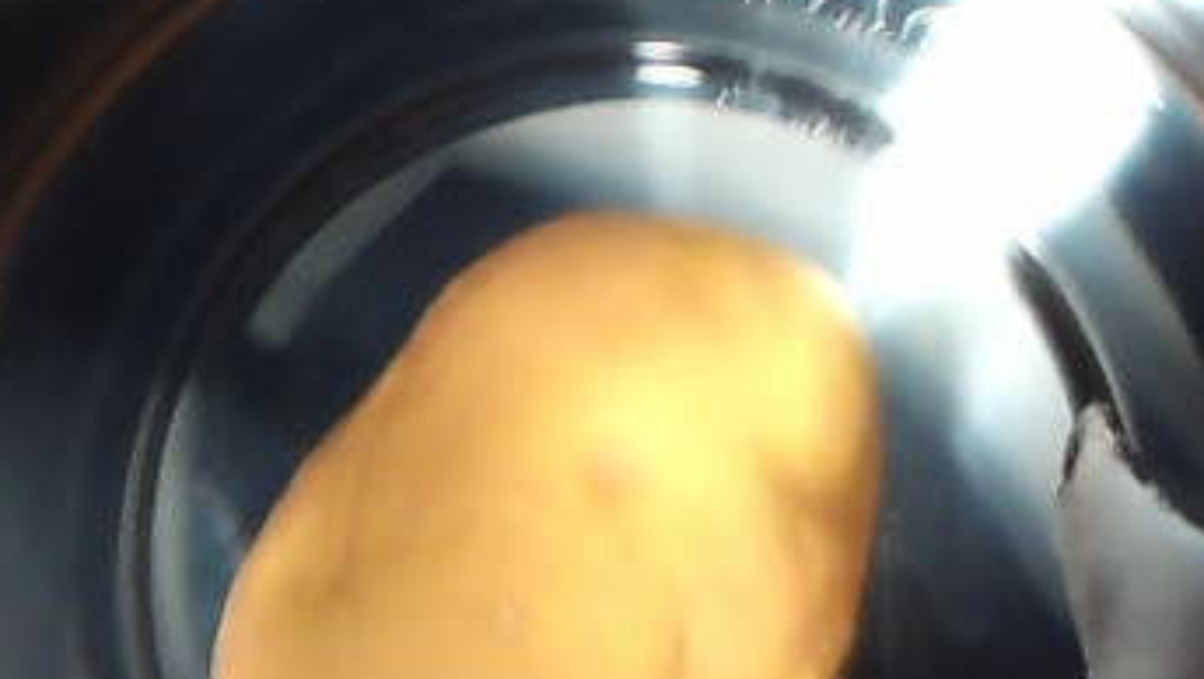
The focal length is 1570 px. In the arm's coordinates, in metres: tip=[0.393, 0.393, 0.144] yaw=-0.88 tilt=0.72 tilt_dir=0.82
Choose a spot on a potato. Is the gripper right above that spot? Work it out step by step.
Potato: pixel (558, 558)
Going straight down, the gripper lands at: (528, 494)
Error right in the picture ~ 0.003 m
Error up in the picture ~ -0.006 m
Picture right, in the arm's axes = (cos(yaw), sin(yaw)) = (cos(-0.88), sin(-0.88)) = (0.637, -0.771)
Picture up, in the arm's axes = (-sin(yaw), cos(yaw)) = (0.771, 0.637)
Move = error right * picture right + error up * picture up = 0.003 * (0.637, -0.771) + (-0.006) * (0.771, 0.637) = (-0.003, -0.006) m
Target = tip + move = (0.393, 0.393) + (-0.003, -0.006) = (0.390, 0.387) m
Distance to move = sqrt((-0.003)**2 + (-0.006)**2) = 0.007 m
Lined up (within 0.02 m)? 0.007 < 0.02, so yes
